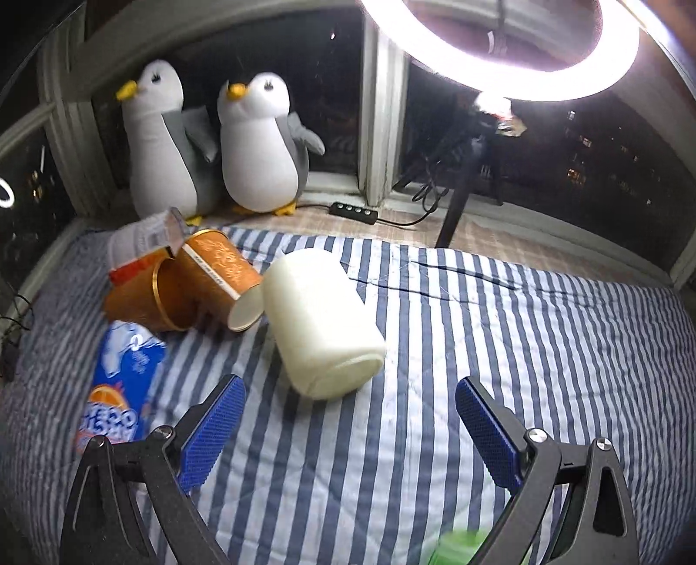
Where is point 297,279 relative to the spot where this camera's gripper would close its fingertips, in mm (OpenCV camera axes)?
(-38, -52, 58)

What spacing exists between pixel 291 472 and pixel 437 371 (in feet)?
0.470

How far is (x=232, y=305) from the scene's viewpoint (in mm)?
200

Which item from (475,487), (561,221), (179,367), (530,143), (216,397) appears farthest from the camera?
(561,221)

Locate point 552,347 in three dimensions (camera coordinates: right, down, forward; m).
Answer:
(0.218, 0.049, 0.224)

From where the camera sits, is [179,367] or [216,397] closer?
[216,397]

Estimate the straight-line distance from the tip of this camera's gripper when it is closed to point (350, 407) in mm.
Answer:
82

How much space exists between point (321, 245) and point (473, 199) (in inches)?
10.58

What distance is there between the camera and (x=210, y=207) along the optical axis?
1.217 ft

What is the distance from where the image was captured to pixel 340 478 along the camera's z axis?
0.533ft

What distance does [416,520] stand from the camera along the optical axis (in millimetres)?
140

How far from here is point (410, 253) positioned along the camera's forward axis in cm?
29.8

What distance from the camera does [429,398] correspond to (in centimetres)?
20.1

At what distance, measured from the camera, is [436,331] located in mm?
240

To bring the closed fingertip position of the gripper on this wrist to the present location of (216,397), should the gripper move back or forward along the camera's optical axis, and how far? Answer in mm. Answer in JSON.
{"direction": "back", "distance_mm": 41}

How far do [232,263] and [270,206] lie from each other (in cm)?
17.0

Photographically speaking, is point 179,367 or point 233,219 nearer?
point 179,367

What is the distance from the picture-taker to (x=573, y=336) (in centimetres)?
22.9

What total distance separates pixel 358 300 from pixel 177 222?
0.749 feet

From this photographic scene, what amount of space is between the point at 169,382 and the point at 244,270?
0.128 m

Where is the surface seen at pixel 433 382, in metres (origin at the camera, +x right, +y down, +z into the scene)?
(0.071, 0.068, 0.210)

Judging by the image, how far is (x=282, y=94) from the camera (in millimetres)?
245

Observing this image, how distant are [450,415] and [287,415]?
0.424 feet

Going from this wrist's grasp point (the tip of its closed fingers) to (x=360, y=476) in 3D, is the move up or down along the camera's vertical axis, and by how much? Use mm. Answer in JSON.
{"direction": "down", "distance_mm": 90}

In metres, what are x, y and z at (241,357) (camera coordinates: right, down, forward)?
(-0.095, 0.050, 0.221)

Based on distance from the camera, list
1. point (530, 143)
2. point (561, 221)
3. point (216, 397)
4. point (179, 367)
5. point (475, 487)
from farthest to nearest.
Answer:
1. point (561, 221)
2. point (530, 143)
3. point (179, 367)
4. point (475, 487)
5. point (216, 397)
